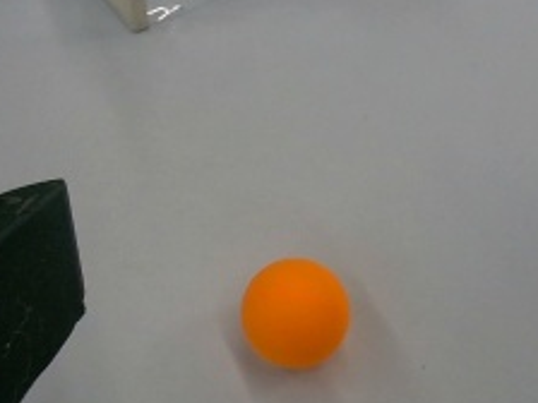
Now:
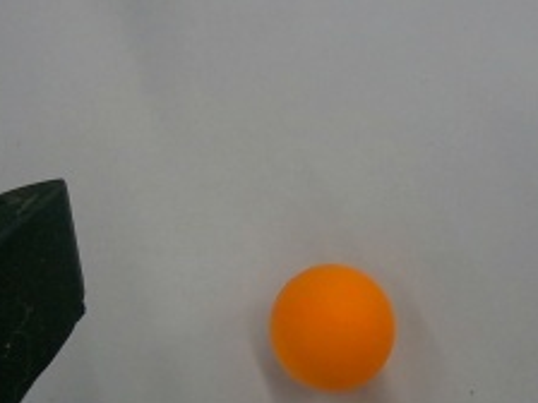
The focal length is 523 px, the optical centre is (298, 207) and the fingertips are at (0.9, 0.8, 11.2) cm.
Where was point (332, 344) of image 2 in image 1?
[295, 323]
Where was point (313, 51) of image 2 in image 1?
[268, 97]
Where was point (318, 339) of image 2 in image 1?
[282, 319]
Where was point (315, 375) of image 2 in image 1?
[282, 354]
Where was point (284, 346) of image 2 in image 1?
[254, 332]
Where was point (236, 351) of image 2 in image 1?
[211, 346]
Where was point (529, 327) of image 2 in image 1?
[475, 314]
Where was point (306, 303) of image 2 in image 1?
[271, 290]
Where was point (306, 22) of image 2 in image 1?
[261, 75]
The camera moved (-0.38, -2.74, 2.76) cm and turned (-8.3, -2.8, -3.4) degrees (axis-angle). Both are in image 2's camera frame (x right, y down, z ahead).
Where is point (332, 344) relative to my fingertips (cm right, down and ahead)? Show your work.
In image 1: (295, 323)
Lens distortion: small
Corrected for the turn = (295, 323) rotated by (8.3, 2.8, 3.4) degrees = (316, 246)
Parallax in y = 246 − 344 = -98 px
Pixels from centre = 246 − 207 = 39 px
Depth = (focal length × move down − pixels from centre × move ahead) / parallax = (523 × (-2.74) − 39 × 2.76) / (-98) = (-1433.02 − 107.64) / (-98) = -1540.66 / (-98) = 15.7 cm
Right of the camera = (x − centre x) × depth / focal length = (332 − 298) × 15.7 / 523 = 1.0 cm
Down from the camera = (y − centre y) × depth / focal length = (344 − 207) × 15.7 / 523 = 4.1 cm
From the fingertips = (right, down, depth) − fingertips = (1.0, 4.1, 15.7) − (0.9, 0.8, 11.2) = (0.1, 3.3, 4.5) cm
Is that point where the fingertips would close? no
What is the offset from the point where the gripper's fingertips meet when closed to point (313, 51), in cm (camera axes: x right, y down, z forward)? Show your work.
In image 1: (268, 97)
Lens distortion: small
Corrected for the turn = (268, 97) rotated by (8.3, 2.8, 3.4) degrees = (302, 14)
Parallax in y = 14 − 51 = -37 px
Pixels from centre = 14 − 207 = -193 px
Depth = (focal length × move down − pixels from centre × move ahead) / parallax = (523 × (-2.74) − (-193) × 2.76) / (-37) = (-1433.02 − (-532.68)) / (-37) = -900.34 / (-37) = 24.3 cm
Right of the camera = (x − centre x) × depth / focal length = (313 − 298) × 24.3 / 523 = 0.7 cm
Down from the camera = (y − centre y) × depth / focal length = (51 − 207) × 24.3 / 523 = -7.2 cm
From the fingertips = (right, down, depth) − fingertips = (0.7, -7.2, 24.3) − (0.9, 0.8, 11.2) = (-0.2, -8.0, 13.1) cm
Is that point where the fingertips would close? no
